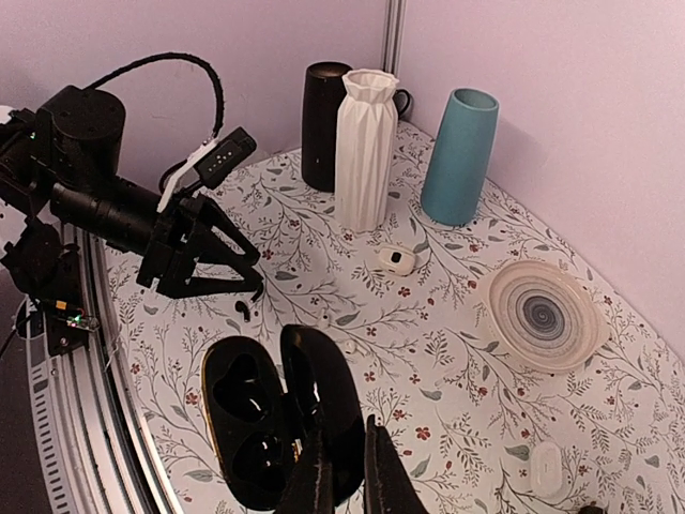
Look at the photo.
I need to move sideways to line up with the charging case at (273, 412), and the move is 2.1 cm left.
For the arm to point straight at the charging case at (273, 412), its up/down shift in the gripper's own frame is 0.8 cm up.
